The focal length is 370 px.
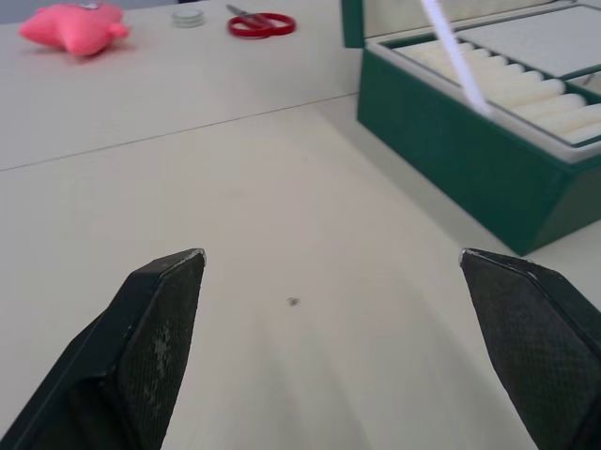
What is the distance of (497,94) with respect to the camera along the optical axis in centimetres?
21.0

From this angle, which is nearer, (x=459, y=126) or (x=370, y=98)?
(x=459, y=126)

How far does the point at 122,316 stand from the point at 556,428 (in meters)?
0.078

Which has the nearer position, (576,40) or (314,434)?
(314,434)

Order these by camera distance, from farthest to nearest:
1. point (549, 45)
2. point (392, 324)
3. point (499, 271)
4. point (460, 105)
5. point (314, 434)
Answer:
point (549, 45)
point (460, 105)
point (392, 324)
point (314, 434)
point (499, 271)

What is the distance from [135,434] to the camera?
0.060m

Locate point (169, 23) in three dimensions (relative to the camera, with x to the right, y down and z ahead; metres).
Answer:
(-0.181, -0.278, 0.509)

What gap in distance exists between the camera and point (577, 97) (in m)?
0.206

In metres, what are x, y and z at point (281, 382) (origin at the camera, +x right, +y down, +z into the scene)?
(-0.008, 0.064, 0.149)

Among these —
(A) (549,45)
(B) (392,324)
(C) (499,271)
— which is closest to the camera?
(C) (499,271)

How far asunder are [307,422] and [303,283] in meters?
0.065

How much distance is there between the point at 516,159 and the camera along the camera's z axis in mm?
181

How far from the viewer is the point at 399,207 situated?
0.738 ft

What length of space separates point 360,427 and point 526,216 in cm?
13.1

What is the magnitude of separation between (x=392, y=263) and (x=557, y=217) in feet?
0.272

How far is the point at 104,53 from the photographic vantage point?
1.403ft

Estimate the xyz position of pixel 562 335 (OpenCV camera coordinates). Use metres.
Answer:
(0.044, 0.019, 0.062)

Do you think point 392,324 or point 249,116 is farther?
point 249,116

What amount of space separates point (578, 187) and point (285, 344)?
0.501 feet

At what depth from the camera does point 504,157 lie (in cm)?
18.7

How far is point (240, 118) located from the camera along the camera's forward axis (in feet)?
1.016

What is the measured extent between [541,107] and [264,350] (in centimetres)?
19.1

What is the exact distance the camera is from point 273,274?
0.621 ft
